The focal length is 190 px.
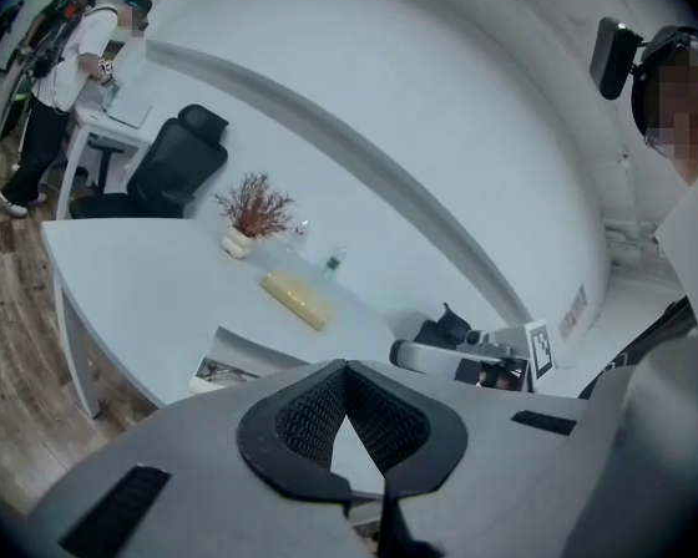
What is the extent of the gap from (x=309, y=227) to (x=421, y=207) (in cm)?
68.7

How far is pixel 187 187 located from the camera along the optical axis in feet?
2.655

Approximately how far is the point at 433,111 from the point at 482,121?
1.169 ft

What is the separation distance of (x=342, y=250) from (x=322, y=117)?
0.784 m

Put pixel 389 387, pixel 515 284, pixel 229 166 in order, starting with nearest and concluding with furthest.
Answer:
pixel 389 387, pixel 229 166, pixel 515 284

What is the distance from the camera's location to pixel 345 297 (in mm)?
1009

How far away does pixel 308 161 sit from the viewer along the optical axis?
3.114 feet

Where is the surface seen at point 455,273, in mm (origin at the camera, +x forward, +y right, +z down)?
(1194, 724, -33)

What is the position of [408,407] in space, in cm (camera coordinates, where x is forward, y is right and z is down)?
(6.4, 2.3, 5.0)

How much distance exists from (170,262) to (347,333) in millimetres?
548

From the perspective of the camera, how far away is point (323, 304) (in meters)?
0.594

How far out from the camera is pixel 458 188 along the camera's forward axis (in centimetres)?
90.5

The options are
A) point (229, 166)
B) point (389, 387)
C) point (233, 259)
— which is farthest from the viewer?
point (229, 166)

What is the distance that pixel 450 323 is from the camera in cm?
106.3

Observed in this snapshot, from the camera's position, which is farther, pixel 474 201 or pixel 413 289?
pixel 413 289

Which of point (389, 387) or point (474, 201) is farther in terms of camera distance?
point (474, 201)

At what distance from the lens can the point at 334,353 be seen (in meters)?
0.484

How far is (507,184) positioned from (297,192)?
51.58 inches

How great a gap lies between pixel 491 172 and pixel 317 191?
1.060 meters

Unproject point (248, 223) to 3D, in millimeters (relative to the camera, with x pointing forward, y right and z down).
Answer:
(495, -293, -161)

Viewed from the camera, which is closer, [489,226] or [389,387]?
[389,387]

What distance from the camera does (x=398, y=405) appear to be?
0.069 m

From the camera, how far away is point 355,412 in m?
0.096
